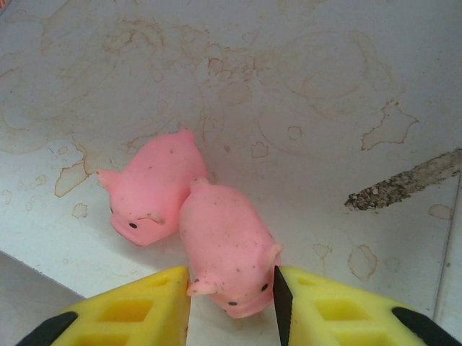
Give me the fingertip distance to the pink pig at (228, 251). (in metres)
0.011 m
